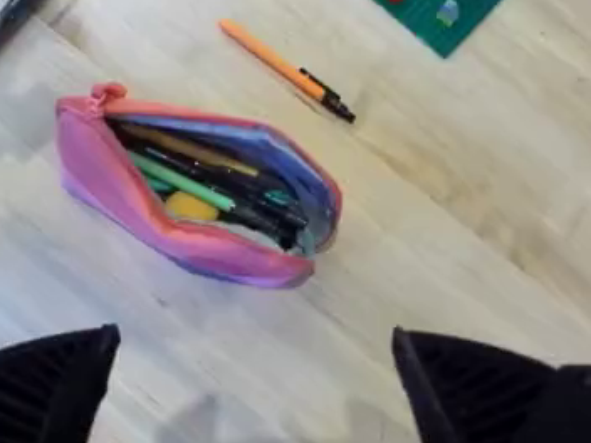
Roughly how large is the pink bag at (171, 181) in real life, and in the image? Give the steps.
Actual span ≈ 21.8 cm
Edge pixels: (60, 151), (337, 227)
Apparent span = sqrt((337 - 60)^2 + (227 - 151)^2) = 287 px
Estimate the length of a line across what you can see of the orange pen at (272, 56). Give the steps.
Actual span ≈ 14.2 cm
Edge pixels: (224, 20), (354, 118)
Apparent span = sqrt((354 - 224)^2 + (118 - 20)^2) = 163 px
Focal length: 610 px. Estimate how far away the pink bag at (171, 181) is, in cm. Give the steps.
Distance = focal length * actual span / apparent span = 610 * 21.8 / 287 = 46.3 cm
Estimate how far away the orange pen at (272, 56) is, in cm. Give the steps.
Distance = focal length * actual span / apparent span = 610 * 14.2 / 163 = 53.1 cm
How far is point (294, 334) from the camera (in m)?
0.49
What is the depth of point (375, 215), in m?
0.52
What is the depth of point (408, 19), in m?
0.55
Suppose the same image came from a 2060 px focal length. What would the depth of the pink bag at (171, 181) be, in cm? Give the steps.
Distance = focal length * actual span / apparent span = 2060 * 21.8 / 287 = 156.5 cm
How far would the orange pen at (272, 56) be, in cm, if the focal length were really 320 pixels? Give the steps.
Distance = focal length * actual span / apparent span = 320 * 14.2 / 163 = 27.9 cm
